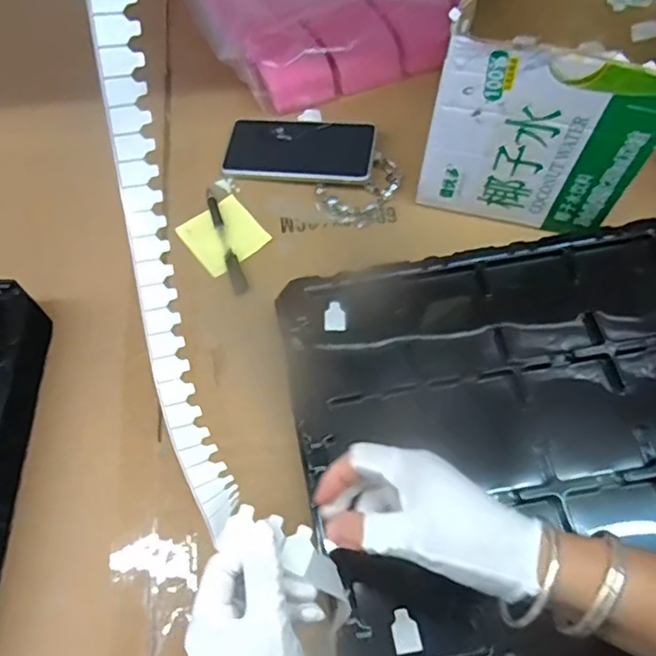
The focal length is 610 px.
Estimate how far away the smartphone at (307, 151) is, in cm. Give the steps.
Edge pixels: (226, 150), (373, 158)
Actual size across the view ≈ 16.6 cm
Apparent size = sqrt((373 - 226)^2 + (158 - 150)^2) = 147 px
Depth = focal length * actual size / apparent size = 610 * 16.6 / 147 = 68.9 cm
